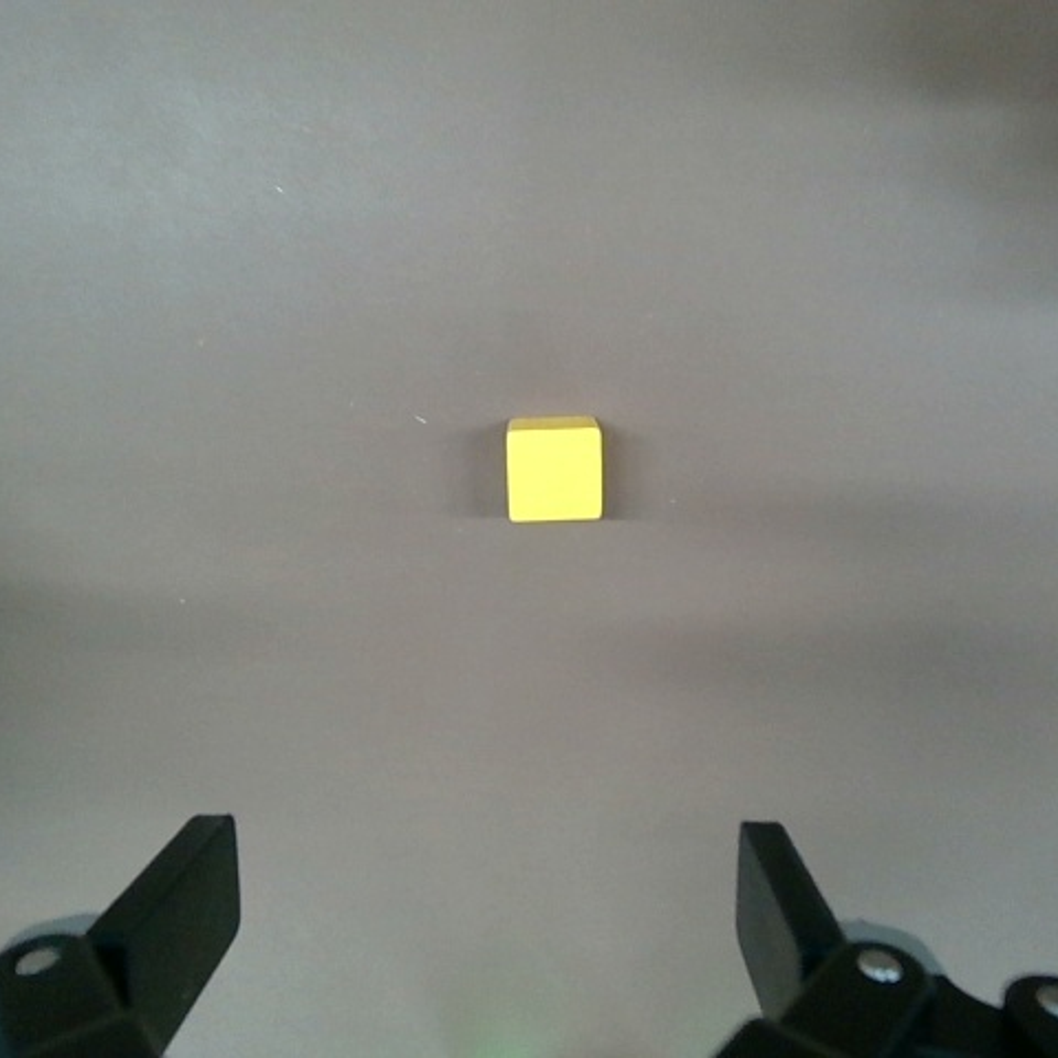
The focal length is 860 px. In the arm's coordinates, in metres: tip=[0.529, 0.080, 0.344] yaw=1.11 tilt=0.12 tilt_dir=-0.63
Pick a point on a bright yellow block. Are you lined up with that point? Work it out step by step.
Bright yellow block: at (554, 452)
Going straight down, the gripper lands at: (537, 511)
Offset right in the picture ≈ 0.009 m
Offset up in the picture ≈ 0.031 m
Picture right, in the arm's axes = (cos(yaw), sin(yaw)) = (cos(1.11), sin(1.11)) = (0.445, 0.896)
Picture up, in the arm's axes = (-sin(yaw), cos(yaw)) = (-0.896, 0.445)
Move = offset right * picture right + offset up * picture up = 0.009 * (0.445, 0.896) + 0.031 * (-0.896, 0.445) = (-0.024, 0.022) m
Target = tip + move = (0.529, 0.080) + (-0.024, 0.022) = (0.505, 0.102) m
Length of the move = sqrt((-0.024)^2 + 0.022^2) = 0.033 m
Lined up (within 0.02 m)? 0.033 >= 0.02, so no
